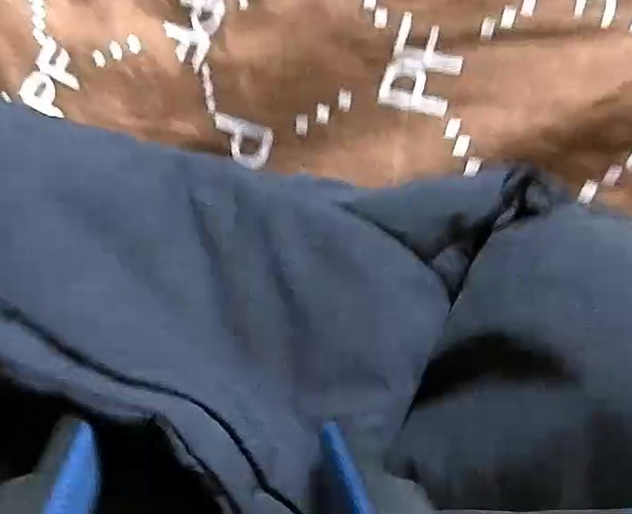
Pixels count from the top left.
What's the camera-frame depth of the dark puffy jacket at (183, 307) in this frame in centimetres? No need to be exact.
13
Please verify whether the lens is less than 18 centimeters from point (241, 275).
yes
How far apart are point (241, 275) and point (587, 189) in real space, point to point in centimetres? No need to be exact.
10
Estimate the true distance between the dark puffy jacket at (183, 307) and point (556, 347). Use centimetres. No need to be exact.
9
